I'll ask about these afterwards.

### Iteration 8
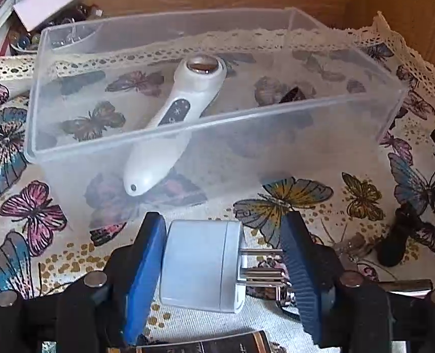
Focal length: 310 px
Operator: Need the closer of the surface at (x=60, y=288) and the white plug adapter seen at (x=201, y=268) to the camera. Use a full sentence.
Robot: The nearer to the camera, of the surface at (x=60, y=288) and the white plug adapter seen at (x=201, y=268), is the white plug adapter seen at (x=201, y=268).

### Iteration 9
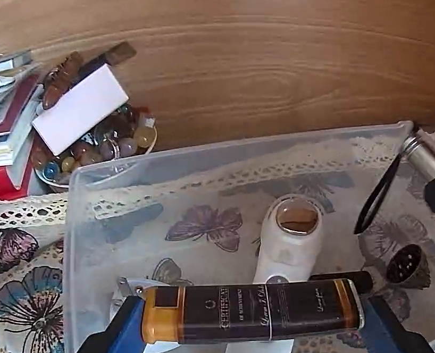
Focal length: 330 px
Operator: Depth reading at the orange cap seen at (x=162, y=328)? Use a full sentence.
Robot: The camera depth at the orange cap seen at (x=162, y=328) is 10.0 cm.

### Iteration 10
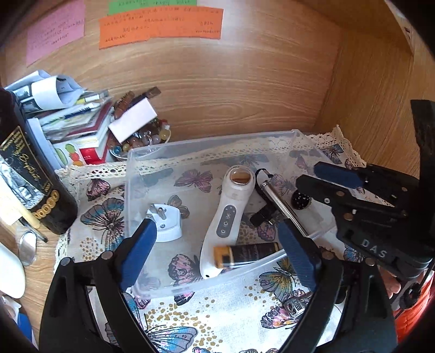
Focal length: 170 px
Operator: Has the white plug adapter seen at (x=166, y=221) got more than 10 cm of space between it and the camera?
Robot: Yes.
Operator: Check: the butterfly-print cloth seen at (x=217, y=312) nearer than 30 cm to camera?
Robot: Yes.

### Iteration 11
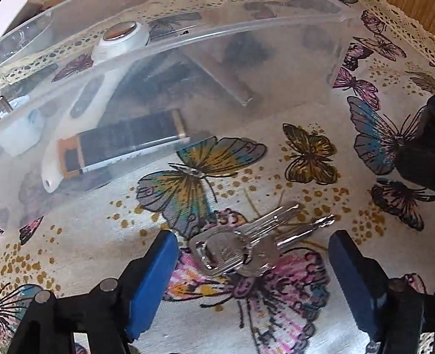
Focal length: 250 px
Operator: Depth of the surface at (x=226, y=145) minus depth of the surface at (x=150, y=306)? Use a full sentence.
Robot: Along the optical axis, the surface at (x=226, y=145) is offset behind the surface at (x=150, y=306) by 7.0 cm.

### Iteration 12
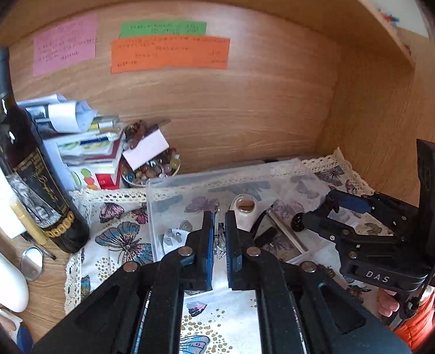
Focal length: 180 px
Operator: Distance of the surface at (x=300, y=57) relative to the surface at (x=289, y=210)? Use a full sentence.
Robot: Measured point to point, the surface at (x=289, y=210) and the surface at (x=300, y=57) are 32.5 cm apart.
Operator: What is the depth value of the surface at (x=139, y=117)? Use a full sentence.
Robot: Along the camera's viewing axis, the surface at (x=139, y=117) is 29.5 cm out.
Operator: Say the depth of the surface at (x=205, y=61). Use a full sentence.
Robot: The depth of the surface at (x=205, y=61) is 26.5 cm.
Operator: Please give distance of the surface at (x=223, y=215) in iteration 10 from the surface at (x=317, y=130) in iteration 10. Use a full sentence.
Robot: A string stretched from the surface at (x=223, y=215) in iteration 10 to the surface at (x=317, y=130) in iteration 10 would measure 41.0 cm.

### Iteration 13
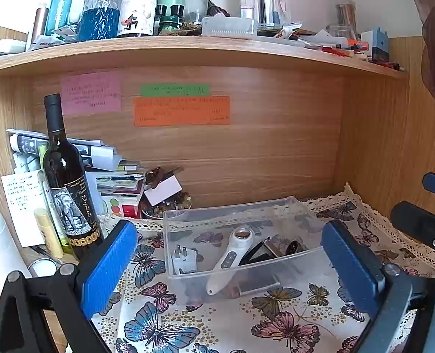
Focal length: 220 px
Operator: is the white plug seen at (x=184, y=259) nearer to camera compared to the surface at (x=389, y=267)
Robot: No.
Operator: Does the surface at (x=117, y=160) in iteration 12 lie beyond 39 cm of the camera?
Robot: No.
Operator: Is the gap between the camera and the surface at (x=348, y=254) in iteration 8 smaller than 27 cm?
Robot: Yes.
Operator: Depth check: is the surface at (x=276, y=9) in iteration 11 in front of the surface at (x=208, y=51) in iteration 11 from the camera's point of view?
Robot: No.
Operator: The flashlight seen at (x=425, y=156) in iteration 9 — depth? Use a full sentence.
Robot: The flashlight seen at (x=425, y=156) in iteration 9 sits 14.1 cm from the camera.
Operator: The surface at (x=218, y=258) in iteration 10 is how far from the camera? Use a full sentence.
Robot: In camera coordinates, the surface at (x=218, y=258) in iteration 10 has a depth of 14.8 cm.
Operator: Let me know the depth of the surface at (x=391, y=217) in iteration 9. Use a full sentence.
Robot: Along the camera's viewing axis, the surface at (x=391, y=217) in iteration 9 is 24.8 cm out.
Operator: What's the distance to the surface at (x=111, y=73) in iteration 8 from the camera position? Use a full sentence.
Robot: The camera depth at the surface at (x=111, y=73) in iteration 8 is 29.5 cm.
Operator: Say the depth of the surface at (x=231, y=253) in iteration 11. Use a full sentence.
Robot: The estimated depth of the surface at (x=231, y=253) in iteration 11 from the camera is 11.8 cm.
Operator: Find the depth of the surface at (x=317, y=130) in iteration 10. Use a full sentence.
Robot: The distance between the lens and the surface at (x=317, y=130) in iteration 10 is 41.7 cm.
